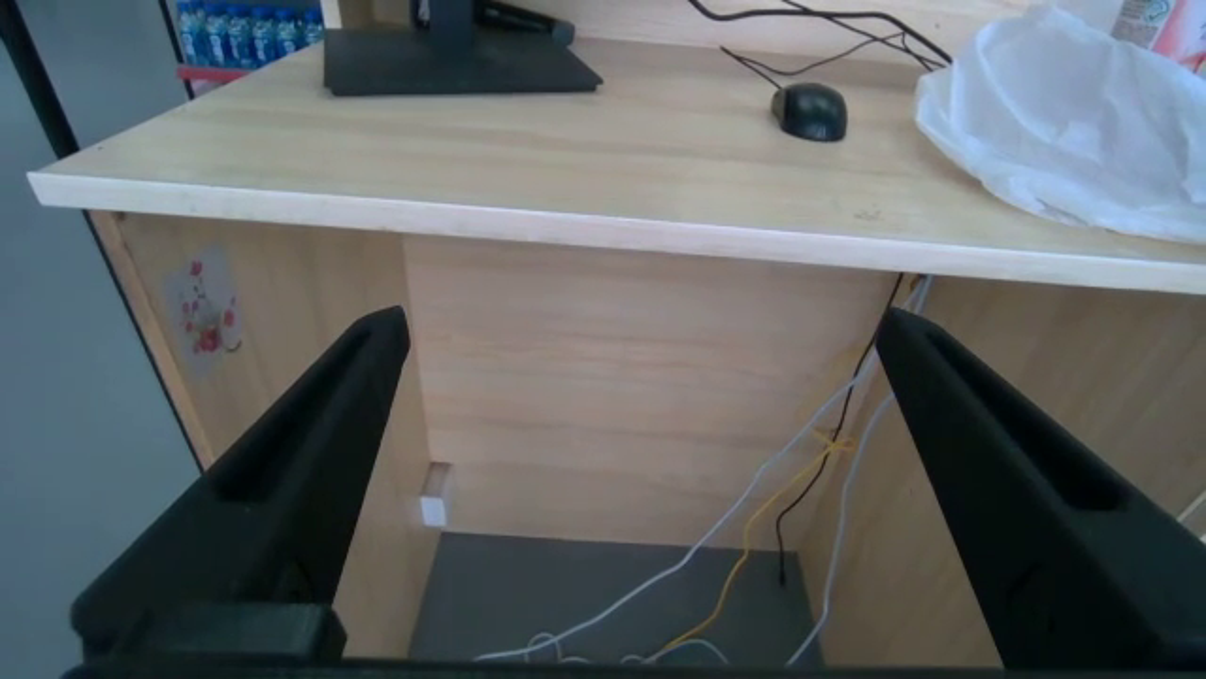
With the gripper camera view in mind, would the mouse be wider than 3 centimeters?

yep

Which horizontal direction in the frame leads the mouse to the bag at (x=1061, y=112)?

right

